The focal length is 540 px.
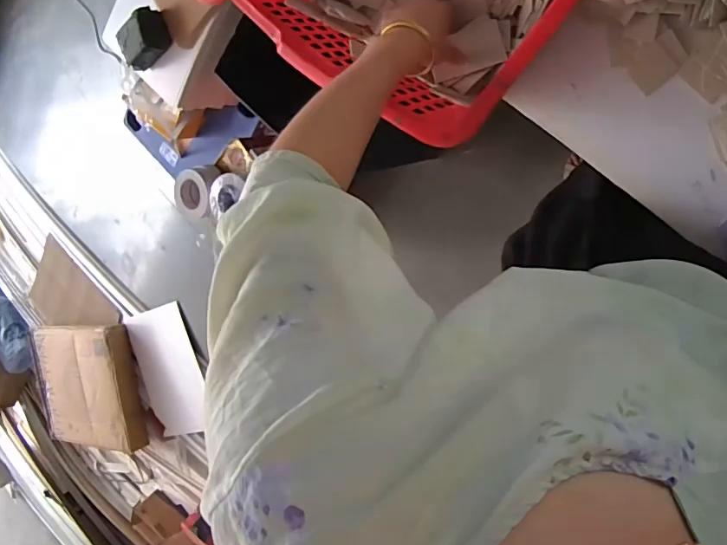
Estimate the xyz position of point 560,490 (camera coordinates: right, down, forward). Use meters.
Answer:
(0.080, 0.096, 0.206)

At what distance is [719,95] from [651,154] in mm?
109

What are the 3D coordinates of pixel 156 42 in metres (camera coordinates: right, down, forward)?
(-0.562, -0.561, 1.211)

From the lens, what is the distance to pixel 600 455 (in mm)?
211

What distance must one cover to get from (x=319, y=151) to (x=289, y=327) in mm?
170

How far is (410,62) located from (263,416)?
1.207 ft

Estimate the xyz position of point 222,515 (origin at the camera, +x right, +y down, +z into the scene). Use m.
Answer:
(-0.060, 0.096, 0.193)

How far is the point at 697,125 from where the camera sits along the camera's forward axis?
0.496 m

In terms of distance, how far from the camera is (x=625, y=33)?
49.4 cm

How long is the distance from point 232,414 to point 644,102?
21.12 inches

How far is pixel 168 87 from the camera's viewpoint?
1303 millimetres

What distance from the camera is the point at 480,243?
1195 mm

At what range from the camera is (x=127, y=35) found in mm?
1185

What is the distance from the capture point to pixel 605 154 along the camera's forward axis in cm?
56.2

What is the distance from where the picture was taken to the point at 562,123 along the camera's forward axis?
572 mm

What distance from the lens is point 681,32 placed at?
46.1cm
